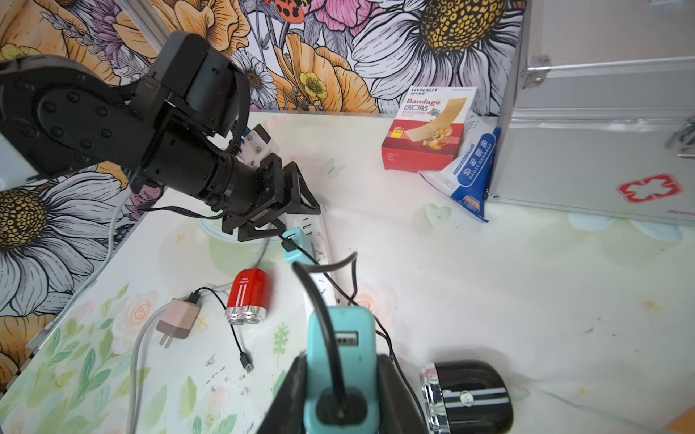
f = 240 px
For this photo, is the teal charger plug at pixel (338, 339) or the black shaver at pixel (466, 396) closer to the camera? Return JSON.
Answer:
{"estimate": "teal charger plug"}
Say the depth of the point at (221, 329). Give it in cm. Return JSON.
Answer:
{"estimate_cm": 35.0}
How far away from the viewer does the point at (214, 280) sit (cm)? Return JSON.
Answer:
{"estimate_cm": 39.6}
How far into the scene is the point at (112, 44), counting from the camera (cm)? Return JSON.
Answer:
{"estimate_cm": 51.1}
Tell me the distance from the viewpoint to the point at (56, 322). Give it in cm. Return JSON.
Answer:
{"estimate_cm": 49.2}
